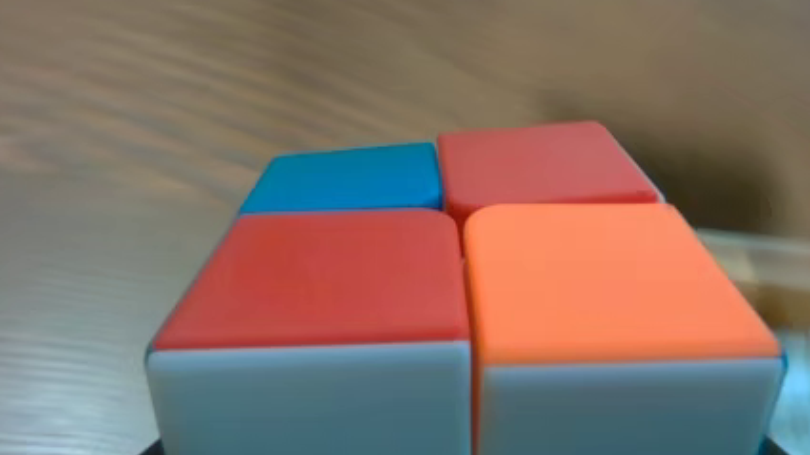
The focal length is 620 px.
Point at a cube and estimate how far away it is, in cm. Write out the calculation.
Pixel: (307, 364)
Opposite edges: (147, 358), (469, 358)
Apparent size = 469 - 147 = 322 px
True size: about 2.7 cm
Distance = focal length * true size / apparent size = 620 * 2.7 / 322 = 5.2 cm
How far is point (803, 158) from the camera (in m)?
0.45
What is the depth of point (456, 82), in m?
0.35
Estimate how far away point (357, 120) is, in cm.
32.5
